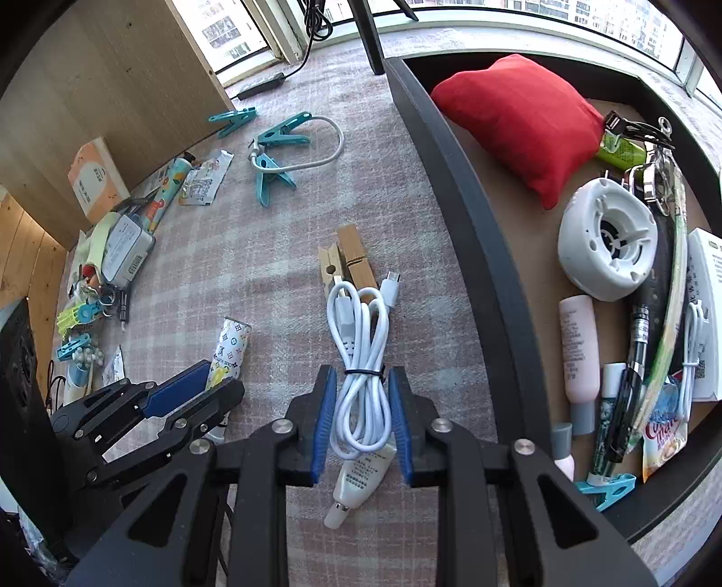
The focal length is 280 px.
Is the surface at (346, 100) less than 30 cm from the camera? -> Yes
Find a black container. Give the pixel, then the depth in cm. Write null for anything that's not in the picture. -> (478, 216), 10.3 cm
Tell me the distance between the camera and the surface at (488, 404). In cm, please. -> 12.6
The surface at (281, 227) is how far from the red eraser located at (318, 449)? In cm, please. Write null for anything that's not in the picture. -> null
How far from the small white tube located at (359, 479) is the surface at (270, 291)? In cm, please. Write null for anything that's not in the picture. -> 12.5
